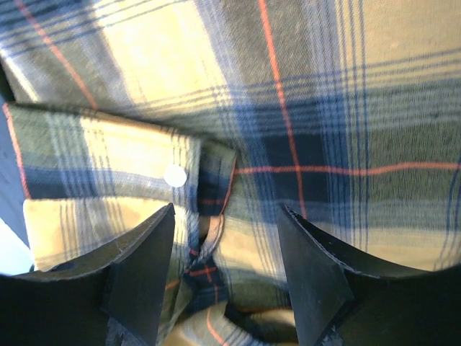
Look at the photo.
### Suppose the cuff gets nudged to the right in the picture; would it end up more centred?
Yes.

### Stitching this image onto the right end of a panorama, would the cuff sit nearer the stitch line than the far edge?
Yes.

